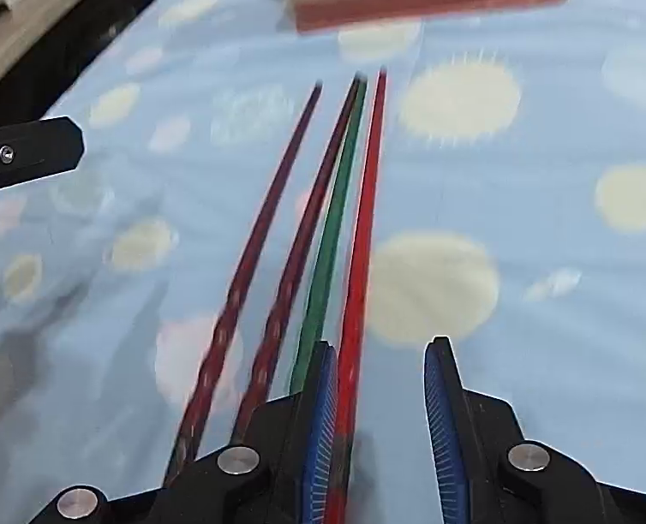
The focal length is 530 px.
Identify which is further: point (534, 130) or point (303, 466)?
point (534, 130)

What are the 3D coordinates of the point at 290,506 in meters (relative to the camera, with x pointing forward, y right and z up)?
(0.074, -0.006, -0.037)

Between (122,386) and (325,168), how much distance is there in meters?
0.136

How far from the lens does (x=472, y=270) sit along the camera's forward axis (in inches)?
7.58

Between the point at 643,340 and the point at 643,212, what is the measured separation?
0.056 m

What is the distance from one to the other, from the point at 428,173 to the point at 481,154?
0.083 feet

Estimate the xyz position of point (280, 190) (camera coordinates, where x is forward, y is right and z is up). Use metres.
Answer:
(0.250, -0.020, 0.034)

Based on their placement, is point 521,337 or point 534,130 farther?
point 534,130

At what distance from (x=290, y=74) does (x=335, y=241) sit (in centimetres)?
14.2

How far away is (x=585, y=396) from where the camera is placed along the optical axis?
0.150 metres

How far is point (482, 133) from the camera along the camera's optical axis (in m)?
0.230

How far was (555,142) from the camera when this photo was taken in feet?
0.699

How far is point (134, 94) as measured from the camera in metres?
0.366

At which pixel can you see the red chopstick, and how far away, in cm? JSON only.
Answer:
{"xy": [367, 201], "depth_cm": 22.9}

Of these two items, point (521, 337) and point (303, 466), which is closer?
point (303, 466)

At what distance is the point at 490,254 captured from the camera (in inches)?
7.60

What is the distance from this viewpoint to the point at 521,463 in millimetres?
74

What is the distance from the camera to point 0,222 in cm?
33.0
